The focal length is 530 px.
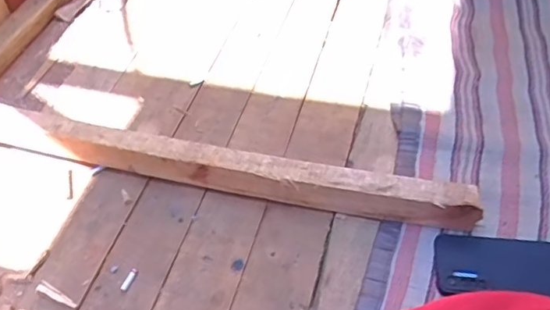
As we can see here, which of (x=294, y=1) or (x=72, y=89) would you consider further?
(x=294, y=1)

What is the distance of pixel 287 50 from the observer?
3.792 feet

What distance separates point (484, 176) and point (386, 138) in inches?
5.52

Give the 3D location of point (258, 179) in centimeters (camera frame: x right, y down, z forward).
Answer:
(-2.1, 3.2, 66.9)

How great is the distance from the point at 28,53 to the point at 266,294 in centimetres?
65.9

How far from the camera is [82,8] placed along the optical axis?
104.2cm

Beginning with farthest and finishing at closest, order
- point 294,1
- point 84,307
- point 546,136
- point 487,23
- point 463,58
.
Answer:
point 294,1, point 487,23, point 463,58, point 546,136, point 84,307

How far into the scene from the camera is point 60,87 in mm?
875

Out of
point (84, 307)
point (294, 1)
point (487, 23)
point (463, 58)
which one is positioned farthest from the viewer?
point (294, 1)

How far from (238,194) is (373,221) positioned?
0.582ft

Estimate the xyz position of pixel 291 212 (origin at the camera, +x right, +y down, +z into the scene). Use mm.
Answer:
(21, 75, 686)

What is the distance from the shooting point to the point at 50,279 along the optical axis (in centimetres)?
62.8

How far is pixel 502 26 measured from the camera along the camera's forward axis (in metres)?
0.935

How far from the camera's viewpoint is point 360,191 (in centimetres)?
63.6

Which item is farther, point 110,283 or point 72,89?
point 72,89

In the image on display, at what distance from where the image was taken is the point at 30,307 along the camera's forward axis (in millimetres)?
605

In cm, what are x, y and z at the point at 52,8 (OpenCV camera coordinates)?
(-43.3, -28.5, 101.2)

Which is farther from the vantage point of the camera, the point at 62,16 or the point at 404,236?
the point at 62,16

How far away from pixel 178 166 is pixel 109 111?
234 millimetres

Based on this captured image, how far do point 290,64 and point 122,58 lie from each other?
402mm

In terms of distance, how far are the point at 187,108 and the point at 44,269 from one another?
33.0 cm

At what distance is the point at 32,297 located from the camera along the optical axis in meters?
0.616

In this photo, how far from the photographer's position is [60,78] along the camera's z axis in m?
0.895
